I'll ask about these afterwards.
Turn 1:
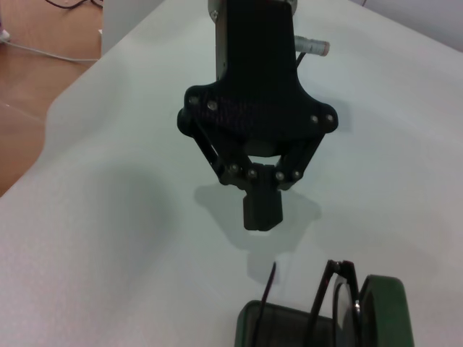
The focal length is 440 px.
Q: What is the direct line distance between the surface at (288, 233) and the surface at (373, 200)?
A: Approx. 0.102 meters.
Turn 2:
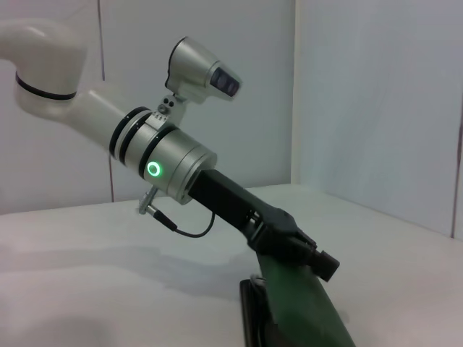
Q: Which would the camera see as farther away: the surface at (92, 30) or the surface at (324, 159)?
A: The surface at (324, 159).
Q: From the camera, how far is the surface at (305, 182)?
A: Approx. 0.992 meters.
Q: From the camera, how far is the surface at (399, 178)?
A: Approx. 0.726 meters.
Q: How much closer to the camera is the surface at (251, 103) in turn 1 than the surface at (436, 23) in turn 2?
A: 0.395 meters.
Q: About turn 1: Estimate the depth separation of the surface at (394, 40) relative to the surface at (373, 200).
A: Approx. 0.209 meters.
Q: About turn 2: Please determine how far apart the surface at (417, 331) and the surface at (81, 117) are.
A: Approx. 0.368 meters.
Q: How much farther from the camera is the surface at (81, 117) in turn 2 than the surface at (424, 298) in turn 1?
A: 0.068 meters.
